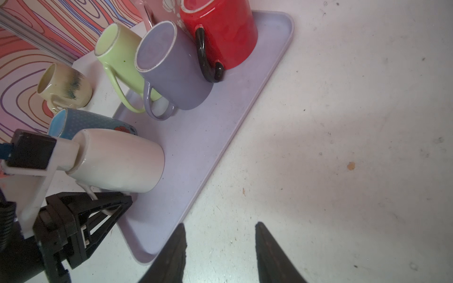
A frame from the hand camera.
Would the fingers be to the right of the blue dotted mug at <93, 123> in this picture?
yes

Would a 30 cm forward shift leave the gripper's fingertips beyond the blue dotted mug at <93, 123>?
yes

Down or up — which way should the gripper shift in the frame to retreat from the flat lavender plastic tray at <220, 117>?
down

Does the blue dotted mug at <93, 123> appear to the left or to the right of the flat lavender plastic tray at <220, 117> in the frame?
left

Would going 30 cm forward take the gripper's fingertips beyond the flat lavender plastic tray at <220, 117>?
yes

